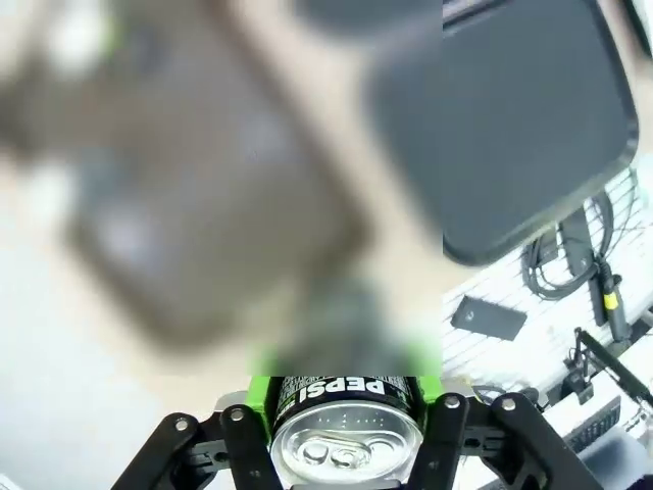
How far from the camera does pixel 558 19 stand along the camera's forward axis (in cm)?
30.2

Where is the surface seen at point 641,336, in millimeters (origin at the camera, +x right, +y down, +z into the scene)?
(793, 217, 671)

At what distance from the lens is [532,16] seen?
0.302m

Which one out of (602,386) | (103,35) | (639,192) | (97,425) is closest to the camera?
(103,35)

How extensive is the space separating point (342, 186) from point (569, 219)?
45.6 centimetres

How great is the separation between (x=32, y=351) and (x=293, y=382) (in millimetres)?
539

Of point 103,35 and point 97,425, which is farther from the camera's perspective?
point 97,425

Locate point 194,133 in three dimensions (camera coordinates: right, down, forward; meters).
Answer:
(-0.127, -0.112, 0.328)

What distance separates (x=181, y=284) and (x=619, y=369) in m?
0.675

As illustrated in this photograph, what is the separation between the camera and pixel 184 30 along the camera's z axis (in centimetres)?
28.8

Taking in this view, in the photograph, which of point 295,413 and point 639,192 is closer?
point 295,413

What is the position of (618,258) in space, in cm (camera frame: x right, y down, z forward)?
(62.4, 1.9, 61.7)

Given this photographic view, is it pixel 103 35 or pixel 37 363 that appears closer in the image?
pixel 103 35

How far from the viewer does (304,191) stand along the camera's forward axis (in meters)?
0.360

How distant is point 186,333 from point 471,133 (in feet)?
1.281

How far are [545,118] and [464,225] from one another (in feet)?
0.516

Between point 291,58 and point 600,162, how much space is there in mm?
391

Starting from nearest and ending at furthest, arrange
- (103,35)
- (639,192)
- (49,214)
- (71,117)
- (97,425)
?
(103,35), (71,117), (49,214), (97,425), (639,192)

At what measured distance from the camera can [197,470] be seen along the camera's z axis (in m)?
0.095

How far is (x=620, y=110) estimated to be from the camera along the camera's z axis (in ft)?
1.134

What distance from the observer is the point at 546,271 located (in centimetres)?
59.5

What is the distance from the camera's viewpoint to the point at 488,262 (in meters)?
0.401

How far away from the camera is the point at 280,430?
10.0 centimetres
